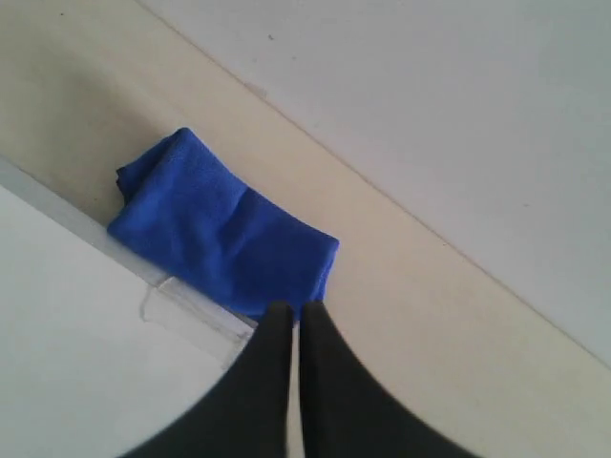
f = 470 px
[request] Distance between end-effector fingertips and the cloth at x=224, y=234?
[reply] about 0.208 meters
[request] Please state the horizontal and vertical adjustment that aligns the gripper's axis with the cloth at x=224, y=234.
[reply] 0.051 meters to the left, 0.056 meters down
